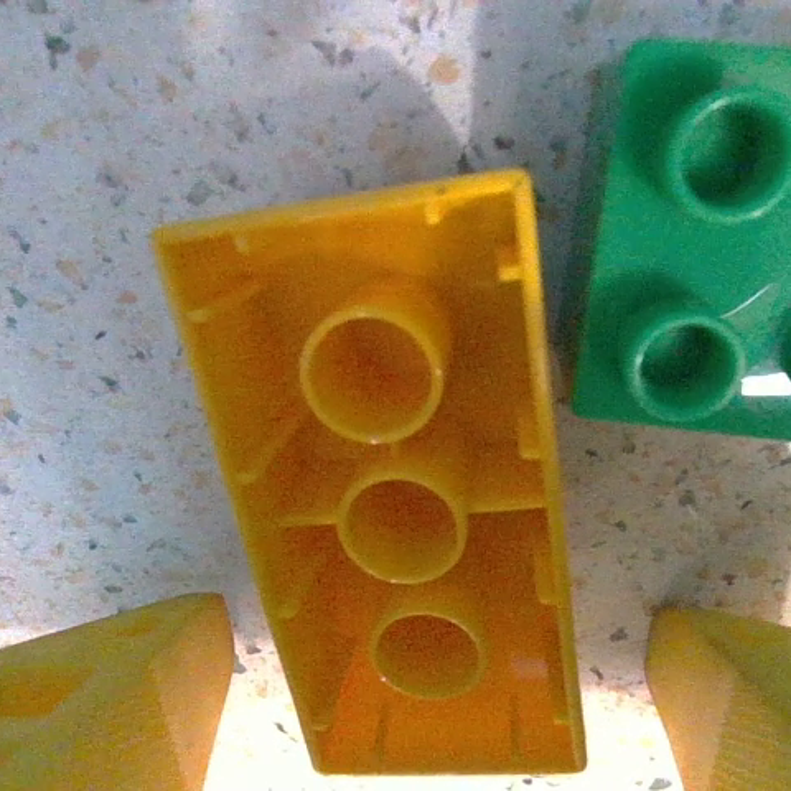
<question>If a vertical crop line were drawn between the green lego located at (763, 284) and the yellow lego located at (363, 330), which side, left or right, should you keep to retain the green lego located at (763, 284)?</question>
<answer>right</answer>
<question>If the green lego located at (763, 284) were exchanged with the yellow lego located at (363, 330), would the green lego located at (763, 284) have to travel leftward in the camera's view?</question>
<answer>yes</answer>
